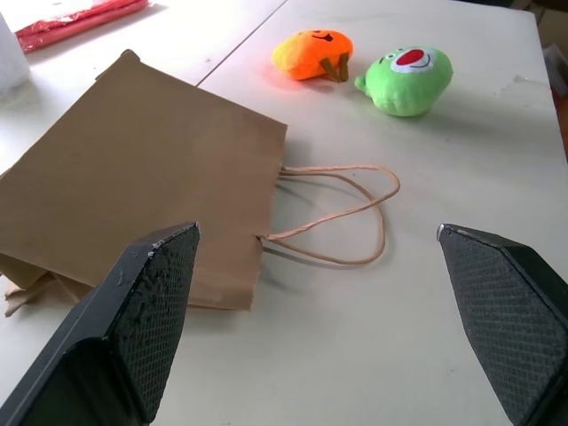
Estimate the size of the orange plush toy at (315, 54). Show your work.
Physical span ≈ 8.6 cm
Edges: (273, 52), (350, 57)
Span in pixels = √((350 − 273)² + (57 − 52)²) = 77 px
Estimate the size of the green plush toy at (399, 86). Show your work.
Physical span ≈ 8.1 cm
Edges: (378, 107), (436, 50)
Span in pixels = √((436 − 378)² + (107 − 50)²) = 81 px
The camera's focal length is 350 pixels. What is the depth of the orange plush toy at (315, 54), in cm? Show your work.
Depth = focal length × physical span ÷ span in pixels = 350 × 8.6 ÷ 77 = 39.1 cm
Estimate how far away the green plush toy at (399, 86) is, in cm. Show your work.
Depth = focal length × physical span ÷ span in pixels = 350 × 8.1 ÷ 81 = 35.0 cm
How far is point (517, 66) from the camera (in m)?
0.459
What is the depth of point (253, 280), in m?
0.222
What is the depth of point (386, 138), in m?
0.343
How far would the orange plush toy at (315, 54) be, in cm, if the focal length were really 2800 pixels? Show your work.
Depth = focal length × physical span ÷ span in pixels = 2800 × 8.6 ÷ 77 = 312.7 cm
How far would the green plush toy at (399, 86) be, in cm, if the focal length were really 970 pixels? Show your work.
Depth = focal length × physical span ÷ span in pixels = 970 × 8.1 ÷ 81 = 97.0 cm
